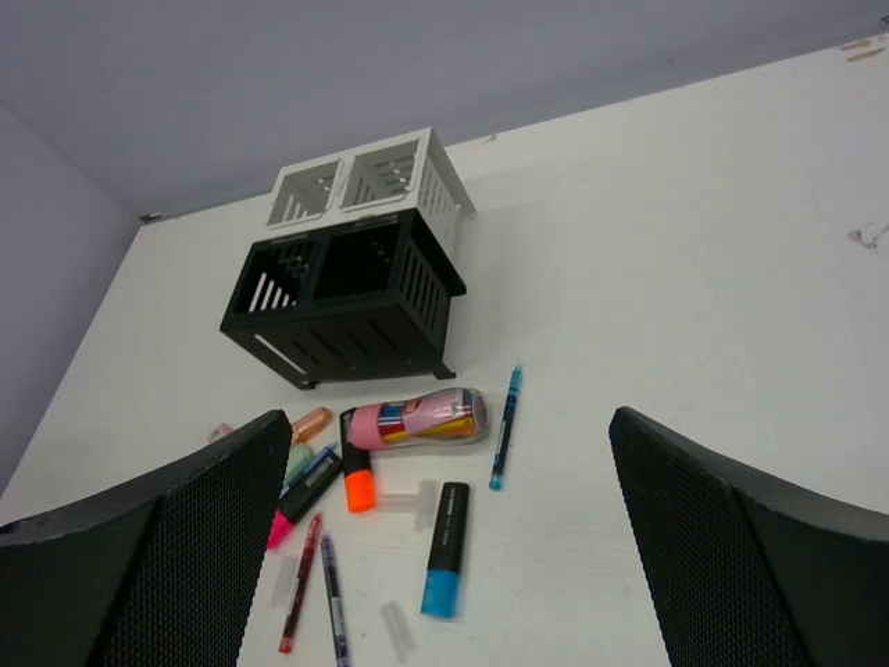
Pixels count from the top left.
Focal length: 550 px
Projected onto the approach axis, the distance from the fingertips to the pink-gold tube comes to 17 cm.
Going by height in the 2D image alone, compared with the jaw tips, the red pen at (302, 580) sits lower.
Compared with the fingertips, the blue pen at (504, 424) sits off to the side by 4 cm to the right.
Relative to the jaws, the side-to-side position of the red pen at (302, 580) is 14 cm to the left.
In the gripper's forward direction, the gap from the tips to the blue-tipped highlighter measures 7 cm.
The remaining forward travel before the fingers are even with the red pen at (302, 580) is 6 cm.
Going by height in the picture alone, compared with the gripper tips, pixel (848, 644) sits lower.
